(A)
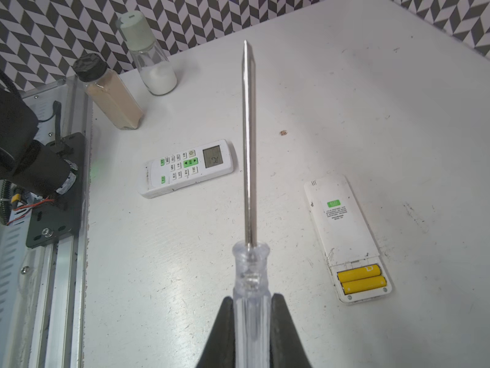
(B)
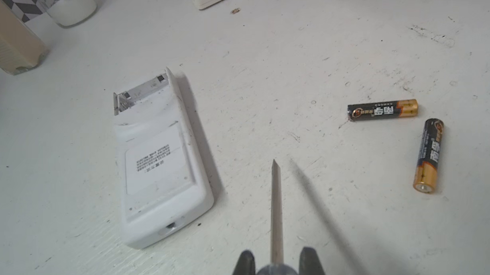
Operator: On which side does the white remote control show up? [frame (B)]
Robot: Left
